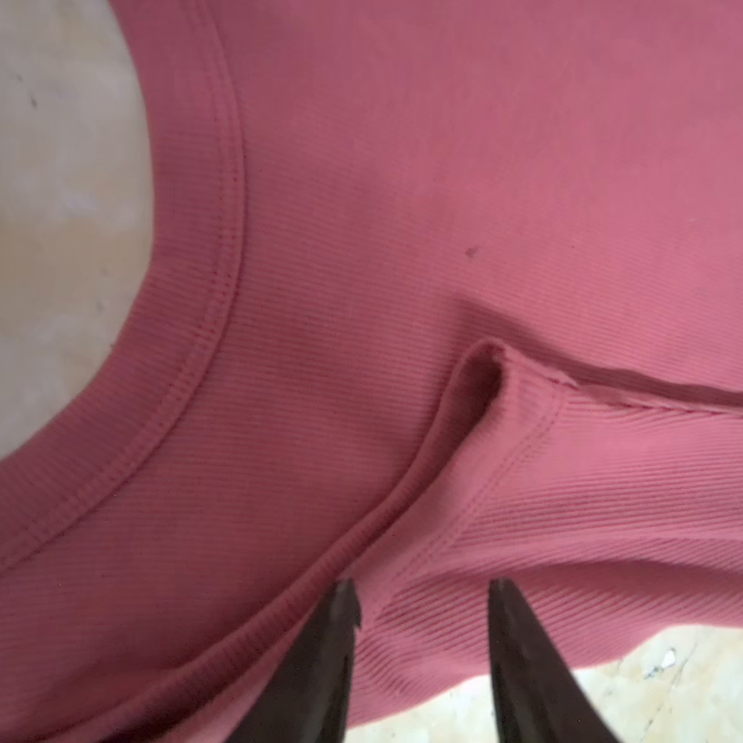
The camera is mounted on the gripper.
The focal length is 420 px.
Along the gripper's pointing direction, the pink cloth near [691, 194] lies ahead of the fingertips by 3.6 in.
To be in line with the pink cloth, the fingertips should slide 3.8 in right.
In the gripper frame, the pink cloth's up/down displacement from the approach line is 2.9 in up.
